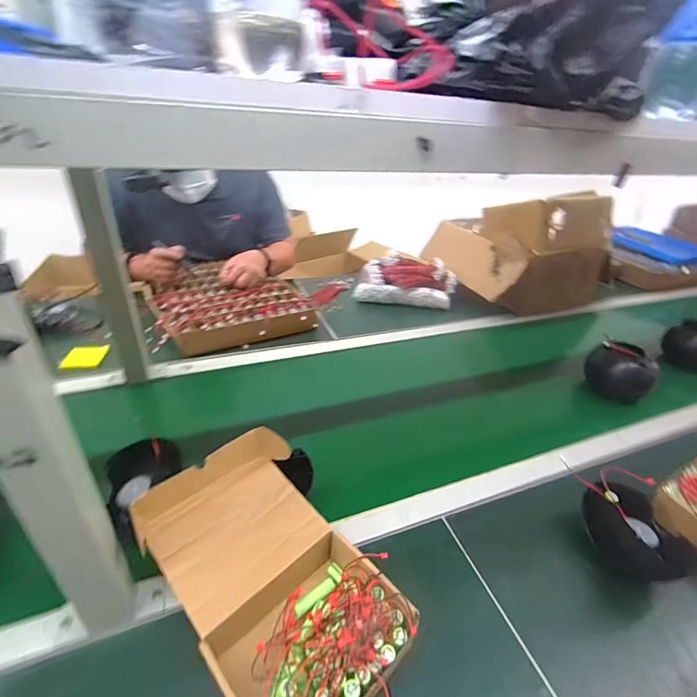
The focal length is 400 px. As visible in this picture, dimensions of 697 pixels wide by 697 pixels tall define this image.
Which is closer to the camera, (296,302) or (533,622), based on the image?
(533,622)

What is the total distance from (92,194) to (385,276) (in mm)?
719

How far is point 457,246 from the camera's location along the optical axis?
1241mm

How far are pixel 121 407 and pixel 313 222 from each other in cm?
154.7

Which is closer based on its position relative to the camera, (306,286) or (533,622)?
(533,622)

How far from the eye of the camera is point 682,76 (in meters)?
0.41

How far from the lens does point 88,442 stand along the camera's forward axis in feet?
2.37

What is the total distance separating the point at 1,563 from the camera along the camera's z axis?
0.51 metres

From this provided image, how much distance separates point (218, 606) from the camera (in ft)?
1.36

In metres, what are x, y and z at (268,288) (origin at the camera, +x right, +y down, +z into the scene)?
(-0.205, -0.157, 1.047)

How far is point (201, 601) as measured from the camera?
0.41 meters

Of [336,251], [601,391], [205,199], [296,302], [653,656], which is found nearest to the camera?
[653,656]

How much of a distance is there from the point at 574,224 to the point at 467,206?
1.866 ft

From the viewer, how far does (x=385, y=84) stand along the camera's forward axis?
13.52 inches

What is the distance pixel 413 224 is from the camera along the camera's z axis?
1.75 m

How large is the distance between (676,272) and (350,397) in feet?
4.02

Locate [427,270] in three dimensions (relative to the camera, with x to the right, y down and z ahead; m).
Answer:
(0.222, -0.220, 1.116)

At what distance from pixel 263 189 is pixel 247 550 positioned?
100.5cm

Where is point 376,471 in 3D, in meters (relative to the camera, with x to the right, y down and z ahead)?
(0.062, 0.265, 0.878)

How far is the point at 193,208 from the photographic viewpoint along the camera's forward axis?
1.11 meters

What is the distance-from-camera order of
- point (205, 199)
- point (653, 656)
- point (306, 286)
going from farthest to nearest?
1. point (306, 286)
2. point (205, 199)
3. point (653, 656)

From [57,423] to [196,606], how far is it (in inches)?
8.94

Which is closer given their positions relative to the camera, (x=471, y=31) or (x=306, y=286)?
(x=471, y=31)
